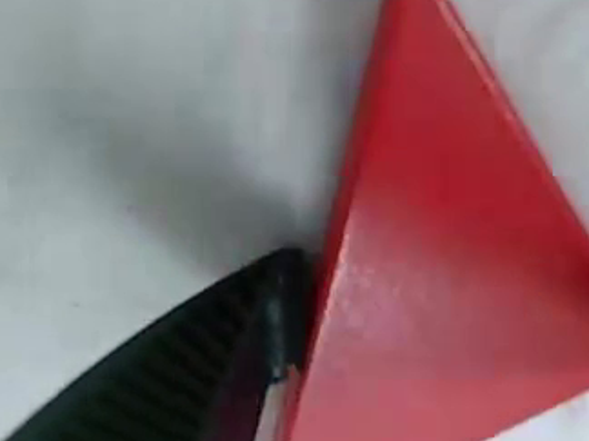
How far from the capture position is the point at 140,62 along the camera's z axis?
10.5 cm

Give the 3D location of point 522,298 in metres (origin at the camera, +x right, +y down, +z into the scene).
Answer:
(0.032, 0.011, 0.114)

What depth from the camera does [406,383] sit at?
12.2 cm

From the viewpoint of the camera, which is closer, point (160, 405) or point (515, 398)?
point (160, 405)

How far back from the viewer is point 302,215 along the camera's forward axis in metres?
0.114

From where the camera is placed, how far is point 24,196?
116 mm

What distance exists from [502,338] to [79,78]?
6.8 centimetres

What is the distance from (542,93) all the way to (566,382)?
0.045m

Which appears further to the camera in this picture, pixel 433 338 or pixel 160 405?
pixel 433 338

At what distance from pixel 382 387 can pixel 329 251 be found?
2.3 centimetres

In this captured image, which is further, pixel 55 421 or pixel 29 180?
pixel 29 180

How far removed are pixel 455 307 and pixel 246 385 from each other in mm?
31

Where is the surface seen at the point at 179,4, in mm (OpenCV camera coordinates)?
(-14, -27, 100)

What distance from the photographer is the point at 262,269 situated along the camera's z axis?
0.374 feet

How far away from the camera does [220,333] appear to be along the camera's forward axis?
0.106m

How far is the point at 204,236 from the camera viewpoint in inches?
4.60

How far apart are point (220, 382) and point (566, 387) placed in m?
0.054

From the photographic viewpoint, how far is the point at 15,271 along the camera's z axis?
122 millimetres

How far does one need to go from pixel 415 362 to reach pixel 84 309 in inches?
1.94

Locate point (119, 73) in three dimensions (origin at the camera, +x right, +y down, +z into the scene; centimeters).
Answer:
(-2.3, -1.9, 10.5)

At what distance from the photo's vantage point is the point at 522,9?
9.7 cm
